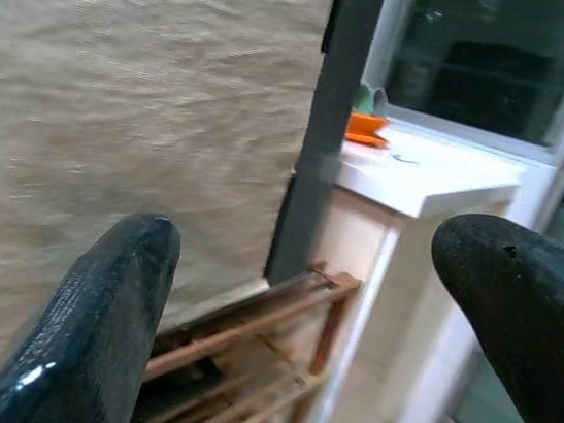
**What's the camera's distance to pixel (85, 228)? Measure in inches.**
approximately 10.7 in

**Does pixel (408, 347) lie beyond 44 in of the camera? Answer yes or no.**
no

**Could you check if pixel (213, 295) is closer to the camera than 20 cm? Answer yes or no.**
no

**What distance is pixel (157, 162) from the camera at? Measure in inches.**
approximately 11.5 in

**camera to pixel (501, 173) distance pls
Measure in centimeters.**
approximately 92.8 cm

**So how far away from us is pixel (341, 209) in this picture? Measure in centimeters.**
approximately 64.5 cm

